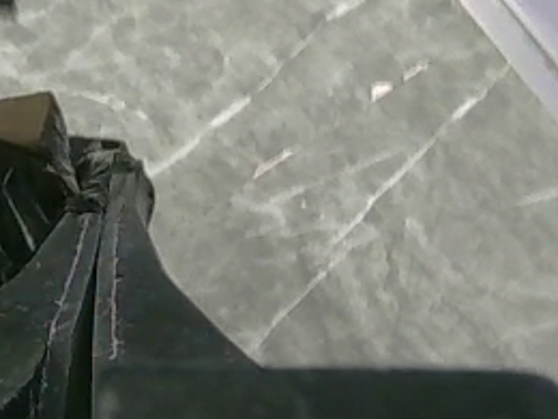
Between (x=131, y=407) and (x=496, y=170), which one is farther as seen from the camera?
(x=496, y=170)

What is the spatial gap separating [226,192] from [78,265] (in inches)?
15.71

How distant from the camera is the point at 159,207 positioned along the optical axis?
493 millimetres

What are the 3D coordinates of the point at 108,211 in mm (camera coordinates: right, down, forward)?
(-28, 0, 136)

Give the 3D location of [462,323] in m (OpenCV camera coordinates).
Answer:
(0.105, 0.065, 0.532)

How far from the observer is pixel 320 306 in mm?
509

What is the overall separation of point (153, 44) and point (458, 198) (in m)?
0.212

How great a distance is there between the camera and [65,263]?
10.9 centimetres

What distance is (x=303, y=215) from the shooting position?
1.699 ft

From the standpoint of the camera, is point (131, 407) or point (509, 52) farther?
point (509, 52)

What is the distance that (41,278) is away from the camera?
103 millimetres

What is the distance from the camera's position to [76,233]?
0.405 ft

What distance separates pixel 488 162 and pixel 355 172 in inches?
3.53

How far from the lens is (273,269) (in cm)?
50.5

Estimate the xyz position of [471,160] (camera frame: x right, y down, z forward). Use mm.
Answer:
(119, -32, 559)

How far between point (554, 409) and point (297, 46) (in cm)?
51.9

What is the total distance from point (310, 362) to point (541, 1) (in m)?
0.299

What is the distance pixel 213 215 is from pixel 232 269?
3.3 centimetres

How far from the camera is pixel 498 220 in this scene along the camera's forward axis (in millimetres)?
555

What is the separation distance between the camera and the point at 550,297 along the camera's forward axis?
1.814ft
